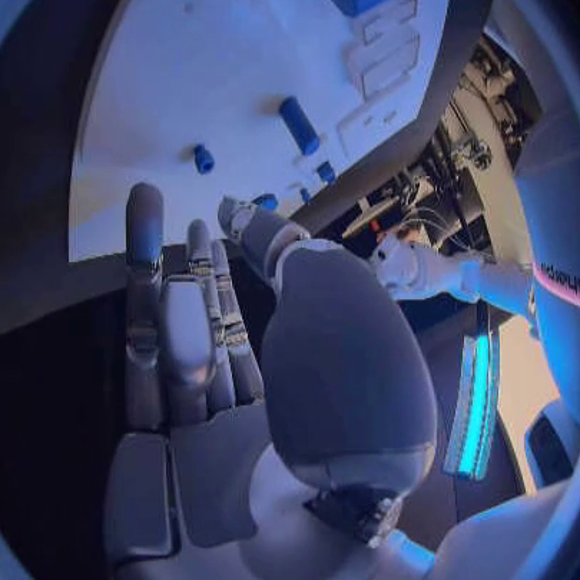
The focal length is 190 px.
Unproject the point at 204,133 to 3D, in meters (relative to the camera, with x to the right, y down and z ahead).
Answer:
(-0.061, -0.094, 0.116)

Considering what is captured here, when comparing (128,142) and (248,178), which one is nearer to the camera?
(128,142)

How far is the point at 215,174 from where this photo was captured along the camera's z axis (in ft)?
0.53

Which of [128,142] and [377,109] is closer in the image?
[128,142]

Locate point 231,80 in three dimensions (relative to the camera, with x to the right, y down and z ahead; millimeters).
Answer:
(-34, -108, 92)

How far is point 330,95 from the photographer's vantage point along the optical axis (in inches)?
5.89

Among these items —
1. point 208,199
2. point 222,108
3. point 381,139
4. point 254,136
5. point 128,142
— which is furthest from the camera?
point 381,139

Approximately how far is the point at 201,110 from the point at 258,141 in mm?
70

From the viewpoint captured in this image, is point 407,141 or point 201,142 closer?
point 201,142

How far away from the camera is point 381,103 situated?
7.29 inches

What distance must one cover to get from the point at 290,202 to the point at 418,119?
12.30 inches

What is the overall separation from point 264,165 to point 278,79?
0.09 m

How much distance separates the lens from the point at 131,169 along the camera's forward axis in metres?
0.09

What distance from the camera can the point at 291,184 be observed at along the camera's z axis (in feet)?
0.92

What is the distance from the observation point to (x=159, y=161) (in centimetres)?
10.7

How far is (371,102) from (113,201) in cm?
27.4

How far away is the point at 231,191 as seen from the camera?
204 millimetres

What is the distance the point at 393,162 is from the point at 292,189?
1.304 ft

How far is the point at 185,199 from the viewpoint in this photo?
165mm

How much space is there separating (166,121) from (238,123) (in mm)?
58

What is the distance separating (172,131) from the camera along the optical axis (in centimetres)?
9.5

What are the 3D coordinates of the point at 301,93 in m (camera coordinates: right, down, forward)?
(0.013, -0.134, 0.133)

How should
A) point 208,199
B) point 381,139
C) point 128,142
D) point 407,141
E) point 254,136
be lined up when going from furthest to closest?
point 407,141, point 381,139, point 208,199, point 254,136, point 128,142
